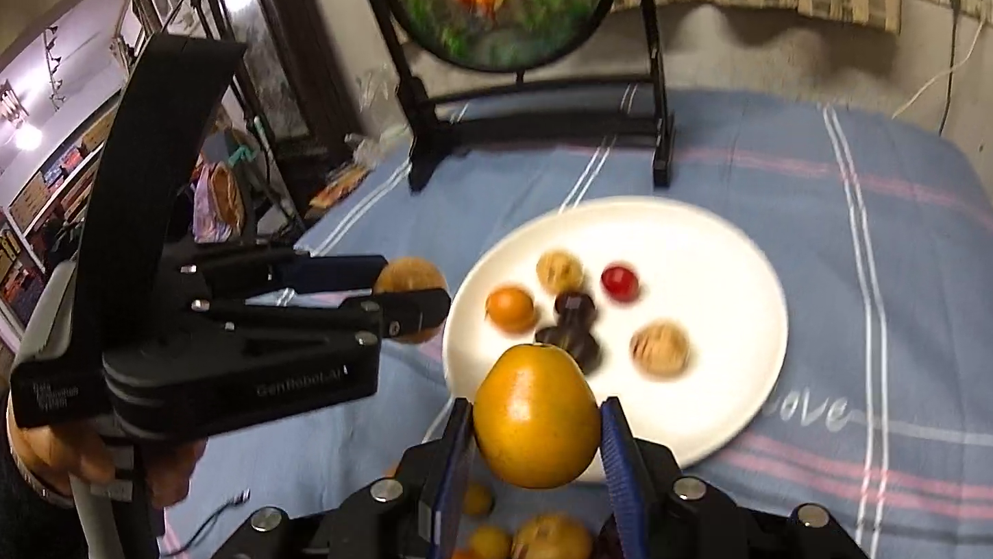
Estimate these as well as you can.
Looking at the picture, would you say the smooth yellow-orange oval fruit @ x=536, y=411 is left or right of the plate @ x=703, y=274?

Left

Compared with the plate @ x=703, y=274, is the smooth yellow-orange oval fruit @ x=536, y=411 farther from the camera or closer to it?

Closer

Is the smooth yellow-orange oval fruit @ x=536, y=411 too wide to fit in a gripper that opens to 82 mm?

No

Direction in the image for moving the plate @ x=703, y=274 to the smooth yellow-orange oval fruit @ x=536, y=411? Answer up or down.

Down

